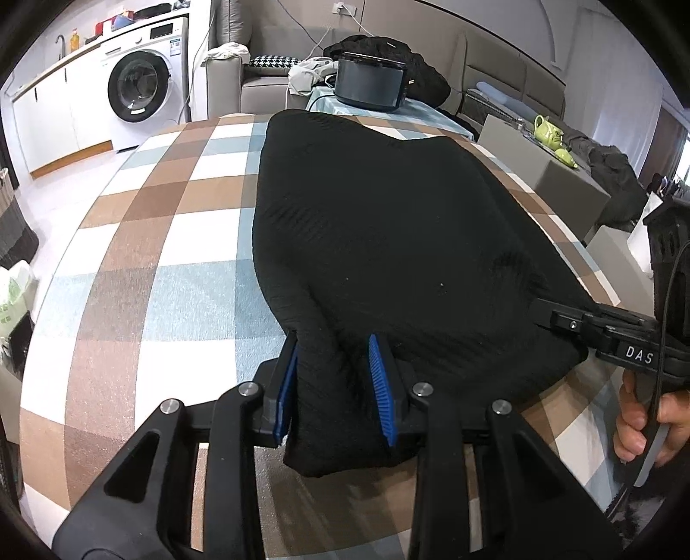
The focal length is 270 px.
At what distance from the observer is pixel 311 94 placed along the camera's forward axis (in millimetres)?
1396

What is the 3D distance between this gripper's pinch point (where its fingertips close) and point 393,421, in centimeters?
6.9

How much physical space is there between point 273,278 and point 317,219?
5.3 centimetres

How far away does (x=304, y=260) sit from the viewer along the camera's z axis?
0.487ft

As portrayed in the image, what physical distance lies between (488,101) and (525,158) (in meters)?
1.994

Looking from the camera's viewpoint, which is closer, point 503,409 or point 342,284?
point 503,409

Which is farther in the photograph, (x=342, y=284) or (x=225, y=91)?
(x=225, y=91)

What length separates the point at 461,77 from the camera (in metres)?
2.009

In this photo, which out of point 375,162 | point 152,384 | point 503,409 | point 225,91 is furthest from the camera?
point 225,91

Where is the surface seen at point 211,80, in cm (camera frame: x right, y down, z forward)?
(-80.5, -124.6, 125.6)

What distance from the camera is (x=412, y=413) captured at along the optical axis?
0.067 meters

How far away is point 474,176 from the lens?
0.819 ft

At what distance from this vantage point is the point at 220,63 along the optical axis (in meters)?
1.177

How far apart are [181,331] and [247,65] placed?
6.765 feet

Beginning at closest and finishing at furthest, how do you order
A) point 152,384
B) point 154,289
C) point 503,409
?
1. point 503,409
2. point 152,384
3. point 154,289

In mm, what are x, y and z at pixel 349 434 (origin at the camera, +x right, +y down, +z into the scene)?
(5, 62, 88)

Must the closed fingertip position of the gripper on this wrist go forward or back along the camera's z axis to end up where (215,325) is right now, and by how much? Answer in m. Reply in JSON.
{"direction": "forward", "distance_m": 0.038}

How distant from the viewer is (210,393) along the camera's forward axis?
0.451ft

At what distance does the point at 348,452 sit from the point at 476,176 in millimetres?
282

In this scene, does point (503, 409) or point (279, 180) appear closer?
point (503, 409)

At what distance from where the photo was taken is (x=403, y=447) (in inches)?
2.43

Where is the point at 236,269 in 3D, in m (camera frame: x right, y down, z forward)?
(-0.080, -0.002, 0.204)

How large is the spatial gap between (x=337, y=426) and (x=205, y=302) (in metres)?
0.138

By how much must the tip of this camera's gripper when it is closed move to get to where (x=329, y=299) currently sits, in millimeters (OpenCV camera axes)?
(-3, -21, 5)

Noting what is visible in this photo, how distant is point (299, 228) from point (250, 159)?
0.236 meters

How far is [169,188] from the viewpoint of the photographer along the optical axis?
271 millimetres

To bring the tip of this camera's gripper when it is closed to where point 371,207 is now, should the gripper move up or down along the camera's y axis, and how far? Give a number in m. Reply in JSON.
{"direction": "up", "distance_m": 0.082}
